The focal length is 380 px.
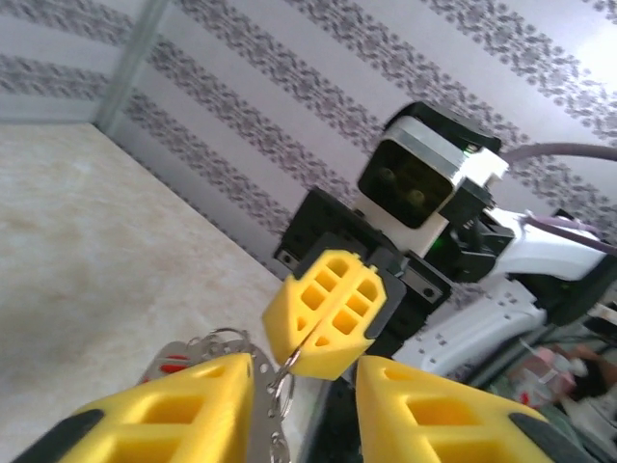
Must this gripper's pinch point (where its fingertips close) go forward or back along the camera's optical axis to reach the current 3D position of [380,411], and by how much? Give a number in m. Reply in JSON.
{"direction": "back", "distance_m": 0.028}

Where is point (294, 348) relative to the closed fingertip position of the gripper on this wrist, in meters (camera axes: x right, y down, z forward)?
(-0.004, 0.015, 0.070)

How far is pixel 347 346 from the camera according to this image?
17.0cm

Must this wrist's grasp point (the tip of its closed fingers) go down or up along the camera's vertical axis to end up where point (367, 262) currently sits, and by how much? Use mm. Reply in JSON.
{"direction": "up", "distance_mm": 19}

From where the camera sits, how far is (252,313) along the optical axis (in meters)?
0.659

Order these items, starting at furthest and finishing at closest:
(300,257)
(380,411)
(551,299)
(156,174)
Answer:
(156,174) > (551,299) > (300,257) > (380,411)

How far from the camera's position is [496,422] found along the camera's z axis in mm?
62

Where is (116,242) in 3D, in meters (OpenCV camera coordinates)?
(-0.291, 0.012, 0.591)

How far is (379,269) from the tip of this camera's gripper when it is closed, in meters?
0.114

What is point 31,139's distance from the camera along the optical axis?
2.156 feet

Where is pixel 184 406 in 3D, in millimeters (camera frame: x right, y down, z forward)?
(-23, 33, 73)

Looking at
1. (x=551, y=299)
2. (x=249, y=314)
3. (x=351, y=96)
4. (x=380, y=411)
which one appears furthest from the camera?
(x=351, y=96)

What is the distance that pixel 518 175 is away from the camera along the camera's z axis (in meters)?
0.699

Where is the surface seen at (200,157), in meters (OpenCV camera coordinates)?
(-0.231, -0.175, 0.860)

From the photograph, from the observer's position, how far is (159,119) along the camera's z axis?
2.832 ft

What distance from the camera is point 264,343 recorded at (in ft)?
2.025

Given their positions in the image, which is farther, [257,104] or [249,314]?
[257,104]

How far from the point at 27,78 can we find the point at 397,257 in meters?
0.775

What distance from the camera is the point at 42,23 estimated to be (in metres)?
0.635

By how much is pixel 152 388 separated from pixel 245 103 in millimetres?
796

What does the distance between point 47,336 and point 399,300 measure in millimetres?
402

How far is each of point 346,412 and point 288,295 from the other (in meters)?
0.443

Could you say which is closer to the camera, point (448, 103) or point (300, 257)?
point (300, 257)

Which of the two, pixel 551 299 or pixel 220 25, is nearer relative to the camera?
pixel 551 299

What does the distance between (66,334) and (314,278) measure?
1.232 feet

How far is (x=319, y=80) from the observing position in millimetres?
746

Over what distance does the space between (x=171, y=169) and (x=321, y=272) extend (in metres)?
0.785
